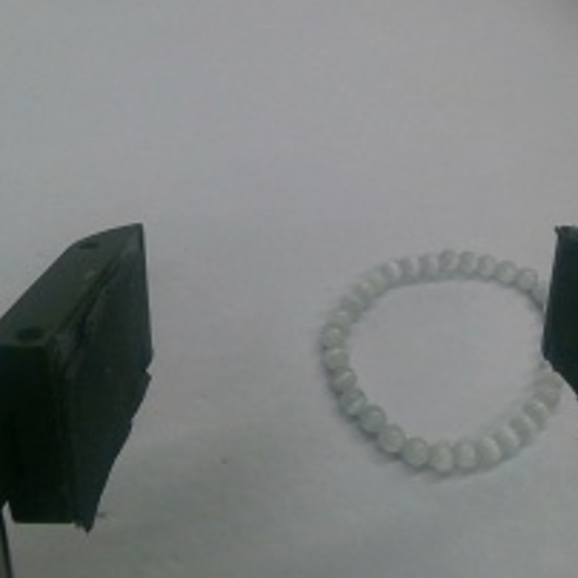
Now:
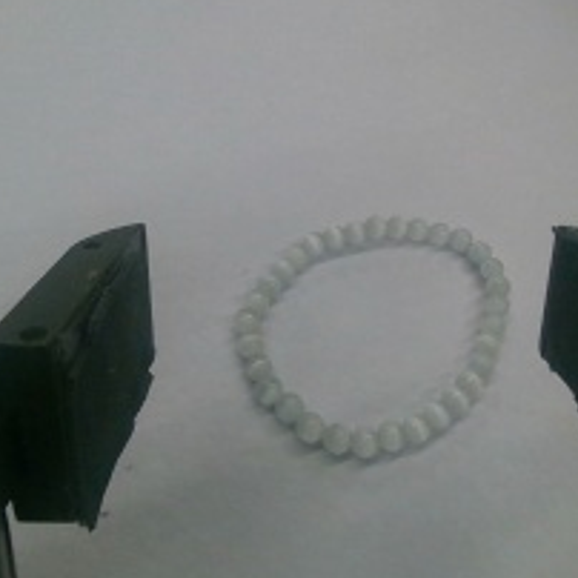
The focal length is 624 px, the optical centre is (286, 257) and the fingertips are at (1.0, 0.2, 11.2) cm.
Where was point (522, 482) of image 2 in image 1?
out of view
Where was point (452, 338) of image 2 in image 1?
[518, 368]
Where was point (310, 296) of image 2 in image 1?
[389, 317]
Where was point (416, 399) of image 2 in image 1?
[488, 421]
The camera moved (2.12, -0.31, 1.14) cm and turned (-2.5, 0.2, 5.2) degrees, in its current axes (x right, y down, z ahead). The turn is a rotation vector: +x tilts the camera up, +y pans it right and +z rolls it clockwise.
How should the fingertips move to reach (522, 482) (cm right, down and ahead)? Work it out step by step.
Match in image 1: out of view, so can't triangulate
Depth by eye ≈ 12.6 cm
Right of the camera = (x - centre x) * depth / focal length = (522 - 286) * 12.6 / 624 = 4.8 cm
Down from the camera = (y - centre y) * depth / focal length = (482 - 257) * 12.6 / 624 = 4.5 cm
From the fingertips = (right, down, depth) - fingertips = (4.8, 4.5, 12.6) - (1.0, 0.2, 11.2) = (3.8, 4.3, 1.4) cm
Between the fingers? no
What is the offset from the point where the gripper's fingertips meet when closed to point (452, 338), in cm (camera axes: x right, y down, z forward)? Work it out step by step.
Match in image 1: (518, 368)
Lens distortion: small
With the camera's turn undone = (518, 368) rotated by (2.5, -0.2, -5.2) degrees = (522, 319)
Shift in x = 522 - 452 = 70 px
Pixels from centre = 522 - 286 = 236 px
Depth = (focal length * move right - pixels from centre * move ahead) / shift = (624 * 2.12 - 236 * 1.14) / 70 = (1322.88 - 269.04) / 70 = 1053.84 / 70 = 15.1 cm
Right of the camera = (x - centre x) * depth / focal length = (452 - 286) * 15.1 / 624 = 4.0 cm
Down from the camera = (y - centre y) * depth / focal length = (338 - 257) * 15.1 / 624 = 2.0 cm
From the fingertips = (right, down, depth) - fingertips = (4.0, 2.0, 15.1) - (1.0, 0.2, 11.2) = (3.0, 1.8, 3.9) cm
Between the fingers? no
